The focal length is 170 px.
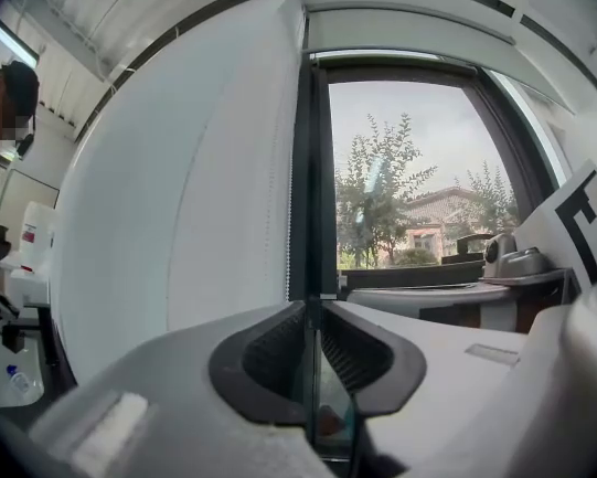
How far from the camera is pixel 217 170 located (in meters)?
0.131

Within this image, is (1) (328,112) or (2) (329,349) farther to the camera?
(1) (328,112)

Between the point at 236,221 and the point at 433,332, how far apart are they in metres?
0.170

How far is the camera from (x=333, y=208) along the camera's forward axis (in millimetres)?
340

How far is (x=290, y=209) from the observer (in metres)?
0.316

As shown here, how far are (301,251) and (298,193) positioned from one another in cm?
11.4

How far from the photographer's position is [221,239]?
0.139 metres

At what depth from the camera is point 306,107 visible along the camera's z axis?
1.181ft

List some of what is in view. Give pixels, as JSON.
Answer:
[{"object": "blind", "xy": [198, 220]}]

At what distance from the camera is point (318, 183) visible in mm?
354

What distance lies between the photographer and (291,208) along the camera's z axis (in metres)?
0.317

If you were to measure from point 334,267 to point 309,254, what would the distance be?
0.186 feet

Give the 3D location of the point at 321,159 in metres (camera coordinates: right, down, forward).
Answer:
(0.054, -0.188, 0.363)

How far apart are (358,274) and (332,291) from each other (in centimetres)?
6.1

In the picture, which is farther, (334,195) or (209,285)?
(334,195)

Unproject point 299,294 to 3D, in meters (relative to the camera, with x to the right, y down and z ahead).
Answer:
(0.001, 0.096, 0.285)

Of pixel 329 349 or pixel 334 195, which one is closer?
pixel 329 349

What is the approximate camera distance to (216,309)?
132mm
